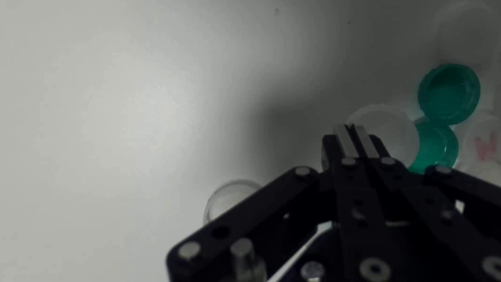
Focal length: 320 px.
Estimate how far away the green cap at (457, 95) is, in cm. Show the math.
Real size ≈ 4.2 cm
Opposite edges: (419, 85), (478, 101)
Size in pixels = √((478 − 419)² + (101 − 85)²) = 61 px
Distance from the camera = focal length × real size / size in pixels = 320 × 4.2 / 61 = 22.0 cm
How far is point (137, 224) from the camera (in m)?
0.203
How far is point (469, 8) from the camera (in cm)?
21.2
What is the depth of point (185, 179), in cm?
20.2
